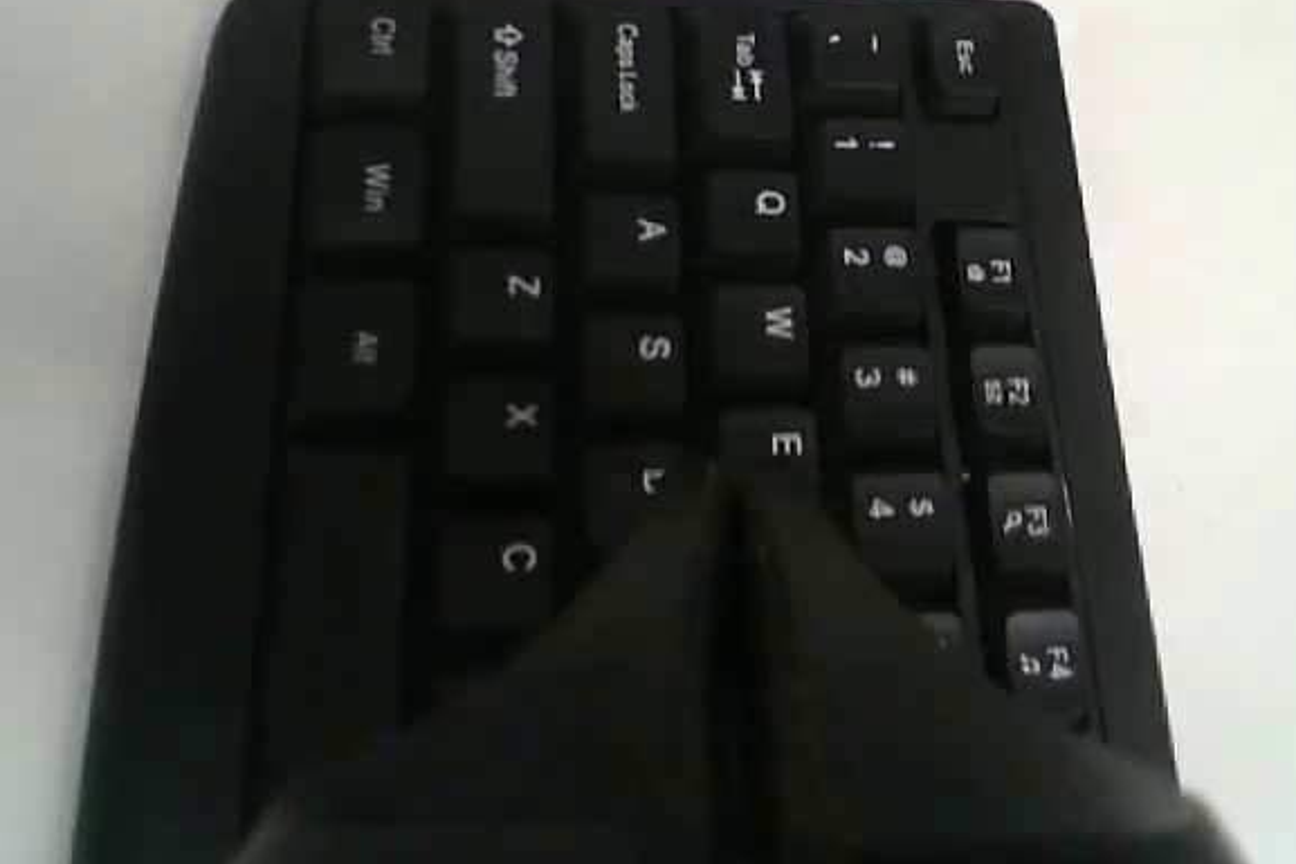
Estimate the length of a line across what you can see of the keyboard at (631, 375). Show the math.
Physical size ≈ 14.2 cm
Edges: (137, 425), (1100, 328)
Apparent size = sqrt((1100 - 137)^2 + (425 - 328)^2) = 968 px
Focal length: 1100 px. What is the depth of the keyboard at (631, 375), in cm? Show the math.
Distance from the camera = focal length * physical size / apparent size = 1100 * 14.2 / 968 = 16.1 cm
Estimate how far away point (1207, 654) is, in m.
0.183
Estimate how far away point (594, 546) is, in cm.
15.0
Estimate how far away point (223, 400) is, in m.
0.151
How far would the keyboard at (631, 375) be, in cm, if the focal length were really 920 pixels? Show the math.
Distance from the camera = focal length * physical size / apparent size = 920 * 14.2 / 968 = 13.5 cm
